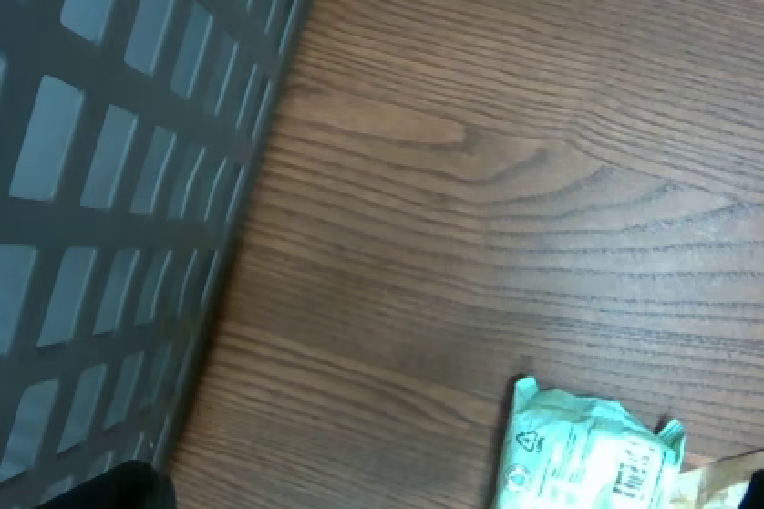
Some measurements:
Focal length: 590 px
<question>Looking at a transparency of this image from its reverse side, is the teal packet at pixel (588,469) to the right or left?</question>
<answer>left</answer>
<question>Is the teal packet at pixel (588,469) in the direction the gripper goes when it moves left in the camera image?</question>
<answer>no</answer>
